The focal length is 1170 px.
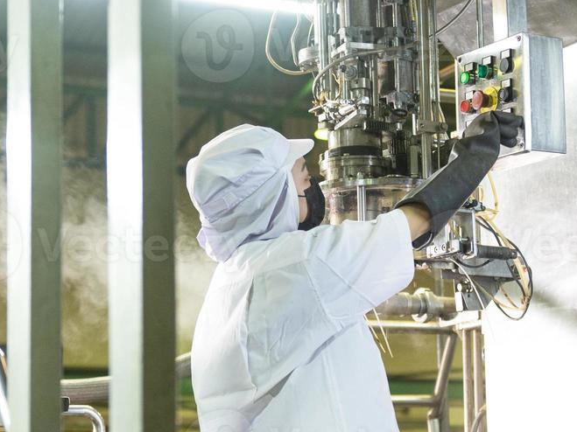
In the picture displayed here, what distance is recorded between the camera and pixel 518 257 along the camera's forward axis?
311 cm

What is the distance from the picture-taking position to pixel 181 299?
35.3 ft

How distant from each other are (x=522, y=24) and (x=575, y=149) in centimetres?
54

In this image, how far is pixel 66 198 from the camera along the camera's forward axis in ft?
35.3

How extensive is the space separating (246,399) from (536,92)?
986 mm

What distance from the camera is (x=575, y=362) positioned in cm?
321

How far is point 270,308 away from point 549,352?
126 centimetres

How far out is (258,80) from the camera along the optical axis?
12159mm

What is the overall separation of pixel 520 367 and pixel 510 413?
149mm

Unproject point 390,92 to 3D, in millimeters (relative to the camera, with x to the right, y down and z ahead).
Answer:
(253, -305, 2919)

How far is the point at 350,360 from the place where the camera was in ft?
7.88

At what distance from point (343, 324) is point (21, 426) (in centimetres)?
101

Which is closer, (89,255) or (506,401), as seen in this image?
(506,401)

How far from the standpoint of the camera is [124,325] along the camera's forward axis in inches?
51.9

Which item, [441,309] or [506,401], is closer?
[506,401]

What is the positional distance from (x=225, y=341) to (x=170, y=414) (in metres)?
1.13

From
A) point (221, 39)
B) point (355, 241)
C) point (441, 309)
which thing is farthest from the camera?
point (221, 39)

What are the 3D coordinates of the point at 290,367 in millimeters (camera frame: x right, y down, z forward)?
(3, 304, 2334)

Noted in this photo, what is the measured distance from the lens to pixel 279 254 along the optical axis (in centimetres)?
238

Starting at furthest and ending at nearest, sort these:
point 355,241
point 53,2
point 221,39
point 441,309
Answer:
1. point 221,39
2. point 441,309
3. point 355,241
4. point 53,2

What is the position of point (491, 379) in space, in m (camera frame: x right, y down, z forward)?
(0.62, 0.50, 3.55)

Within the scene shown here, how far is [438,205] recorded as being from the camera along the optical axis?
8.18ft

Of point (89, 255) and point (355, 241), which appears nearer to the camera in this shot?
point (355, 241)
